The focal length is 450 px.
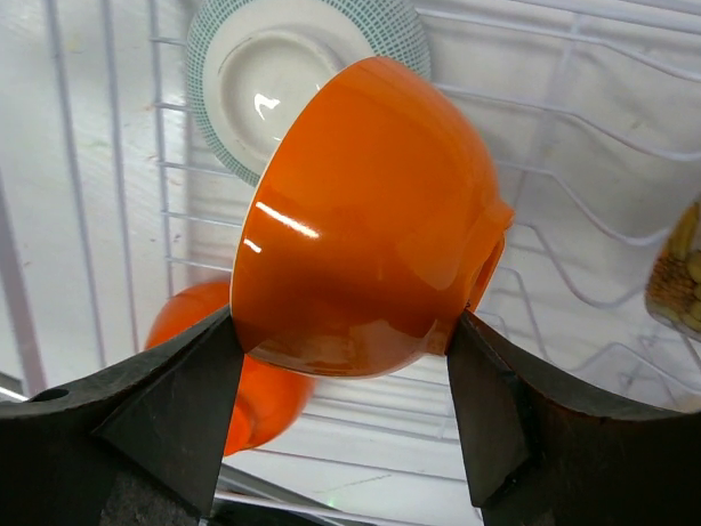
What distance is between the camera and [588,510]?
0.196ft

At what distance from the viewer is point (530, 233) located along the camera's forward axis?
0.867 ft

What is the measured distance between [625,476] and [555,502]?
0.061ft

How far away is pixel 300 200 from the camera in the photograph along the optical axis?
11.1cm

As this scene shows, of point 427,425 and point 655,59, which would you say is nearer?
point 655,59

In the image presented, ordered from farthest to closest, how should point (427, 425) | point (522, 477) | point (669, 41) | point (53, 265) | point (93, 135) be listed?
point (427, 425) > point (53, 265) > point (93, 135) > point (669, 41) > point (522, 477)

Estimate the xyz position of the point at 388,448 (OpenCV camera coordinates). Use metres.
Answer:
(0.030, 0.148, 0.356)

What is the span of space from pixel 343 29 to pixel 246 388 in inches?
7.04

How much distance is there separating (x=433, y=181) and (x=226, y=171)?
0.17m

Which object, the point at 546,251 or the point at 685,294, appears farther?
the point at 546,251

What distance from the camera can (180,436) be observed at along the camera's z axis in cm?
9.6

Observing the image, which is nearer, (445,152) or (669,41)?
(445,152)

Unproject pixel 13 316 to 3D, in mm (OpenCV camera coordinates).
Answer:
(-239, 38, 321)

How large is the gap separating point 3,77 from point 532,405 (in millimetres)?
303

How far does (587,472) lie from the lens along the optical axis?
0.06m

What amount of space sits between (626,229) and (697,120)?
0.07 metres

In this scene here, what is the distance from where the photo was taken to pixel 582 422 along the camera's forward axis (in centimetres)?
5.7

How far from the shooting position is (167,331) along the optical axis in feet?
0.83

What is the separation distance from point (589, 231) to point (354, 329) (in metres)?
0.20

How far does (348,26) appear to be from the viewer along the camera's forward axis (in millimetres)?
171

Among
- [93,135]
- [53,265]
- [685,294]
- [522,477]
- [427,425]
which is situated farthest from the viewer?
[427,425]

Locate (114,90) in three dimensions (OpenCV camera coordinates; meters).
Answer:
(-0.128, -0.094, 0.243)

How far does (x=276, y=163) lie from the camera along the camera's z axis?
0.362 feet
